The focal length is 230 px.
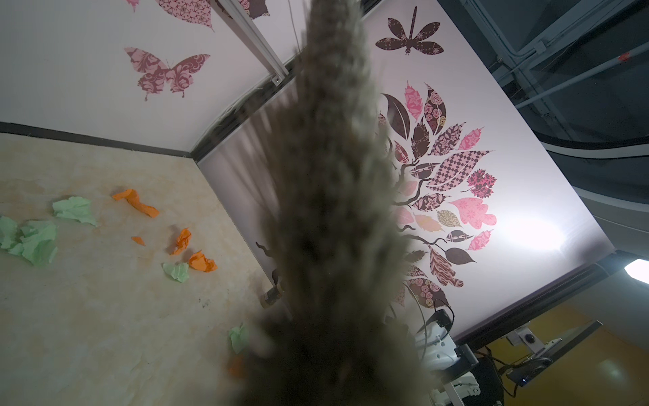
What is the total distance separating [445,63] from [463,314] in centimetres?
76.1

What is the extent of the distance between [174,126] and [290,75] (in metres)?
0.40

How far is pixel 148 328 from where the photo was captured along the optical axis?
0.39 metres

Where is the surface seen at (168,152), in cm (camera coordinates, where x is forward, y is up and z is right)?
(72.0, 12.2, -50.6)

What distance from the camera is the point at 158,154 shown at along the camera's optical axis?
25.60 inches

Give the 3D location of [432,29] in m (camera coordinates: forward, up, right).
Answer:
(0.716, 0.485, 0.330)

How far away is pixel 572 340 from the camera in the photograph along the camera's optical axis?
0.54 meters

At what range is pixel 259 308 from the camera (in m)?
0.64

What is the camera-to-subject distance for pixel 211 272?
1.877 feet

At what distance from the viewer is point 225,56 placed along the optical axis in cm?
60.5

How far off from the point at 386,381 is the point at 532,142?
0.89m

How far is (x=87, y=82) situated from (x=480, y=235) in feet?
3.47

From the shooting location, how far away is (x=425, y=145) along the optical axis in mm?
737

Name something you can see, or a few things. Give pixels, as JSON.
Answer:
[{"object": "bristles", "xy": [334, 210]}]

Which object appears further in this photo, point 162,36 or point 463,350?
point 162,36

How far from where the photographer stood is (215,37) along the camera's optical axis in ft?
1.76

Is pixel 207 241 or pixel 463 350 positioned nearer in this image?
pixel 463 350

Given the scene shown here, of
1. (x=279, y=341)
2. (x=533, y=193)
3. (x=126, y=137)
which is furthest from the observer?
(x=533, y=193)
